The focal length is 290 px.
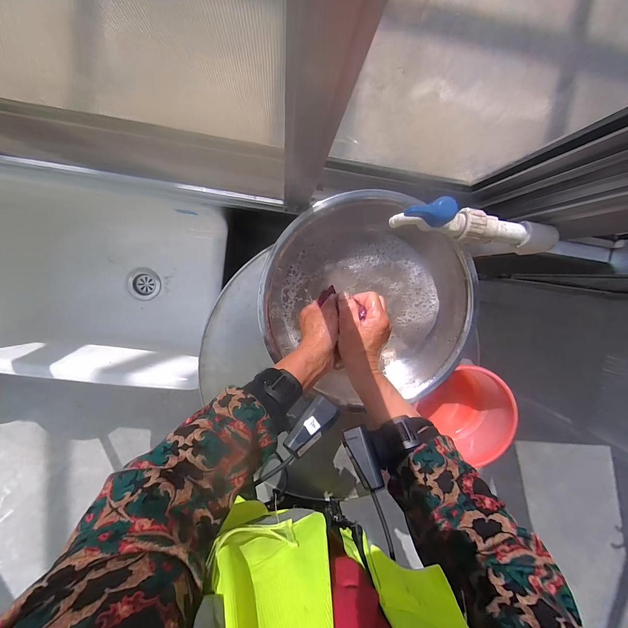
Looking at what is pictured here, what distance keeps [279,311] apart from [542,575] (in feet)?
1.344

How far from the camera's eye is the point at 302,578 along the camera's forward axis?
20.3 cm

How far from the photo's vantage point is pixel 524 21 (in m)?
1.133

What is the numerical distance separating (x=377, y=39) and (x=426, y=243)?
0.993 metres

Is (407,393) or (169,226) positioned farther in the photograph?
(169,226)

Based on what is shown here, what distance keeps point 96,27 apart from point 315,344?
135.2 centimetres

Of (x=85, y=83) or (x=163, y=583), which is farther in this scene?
(x=85, y=83)

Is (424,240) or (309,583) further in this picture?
(424,240)

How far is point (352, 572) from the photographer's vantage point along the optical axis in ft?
0.775

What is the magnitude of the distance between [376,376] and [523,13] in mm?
1635

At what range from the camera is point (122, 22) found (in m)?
0.958

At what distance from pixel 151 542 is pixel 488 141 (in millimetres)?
1521

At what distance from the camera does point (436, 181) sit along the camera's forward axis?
46.6 cm

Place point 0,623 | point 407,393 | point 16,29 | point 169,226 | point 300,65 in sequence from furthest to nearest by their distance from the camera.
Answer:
point 16,29 > point 300,65 > point 169,226 > point 407,393 > point 0,623

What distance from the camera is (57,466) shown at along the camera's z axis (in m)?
1.100

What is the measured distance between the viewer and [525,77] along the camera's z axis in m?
1.168

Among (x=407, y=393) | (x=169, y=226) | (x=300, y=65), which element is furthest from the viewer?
(x=300, y=65)

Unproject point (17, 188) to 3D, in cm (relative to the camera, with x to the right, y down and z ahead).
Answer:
(-63.2, -26.9, 62.2)

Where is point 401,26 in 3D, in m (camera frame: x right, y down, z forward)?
(0.329, -1.078, 1.092)

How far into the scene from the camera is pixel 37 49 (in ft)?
3.750

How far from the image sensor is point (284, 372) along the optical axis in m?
0.335

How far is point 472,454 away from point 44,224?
102.9 centimetres

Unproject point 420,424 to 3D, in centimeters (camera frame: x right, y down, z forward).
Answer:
(12.6, 13.0, 34.4)
